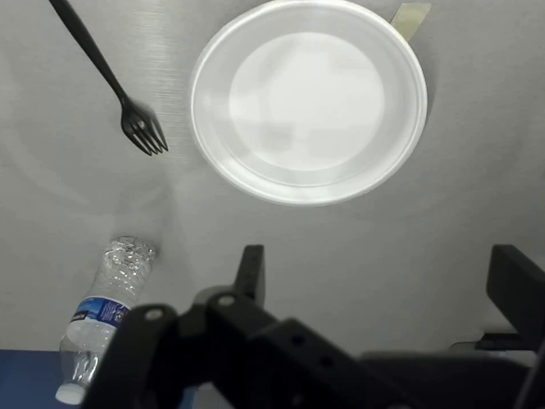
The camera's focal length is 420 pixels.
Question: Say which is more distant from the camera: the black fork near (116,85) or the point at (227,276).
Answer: The point at (227,276).

